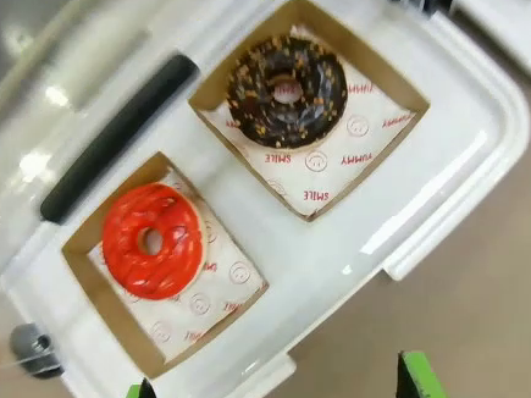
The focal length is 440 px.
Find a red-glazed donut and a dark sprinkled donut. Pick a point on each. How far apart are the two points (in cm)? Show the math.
Red-glazed donut: pixel (155, 277), depth: about 34.0 cm
Dark sprinkled donut: pixel (275, 125), depth: about 32.4 cm
Gap in the image plane: about 14.8 cm
Depth gap = 34.0 - 32.4 = 1.6 cm
Total distance = sqrt(gap in the image plane^2 + depth gap^2) = sqrt(14.8^2 + 1.6^2) = 14.9 cm
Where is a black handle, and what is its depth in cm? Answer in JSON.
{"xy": [180, 70], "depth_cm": 16.4}
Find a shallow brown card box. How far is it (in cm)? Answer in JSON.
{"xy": [299, 12], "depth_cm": 32.5}
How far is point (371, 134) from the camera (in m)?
0.326
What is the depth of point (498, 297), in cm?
31.2
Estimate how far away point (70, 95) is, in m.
0.393
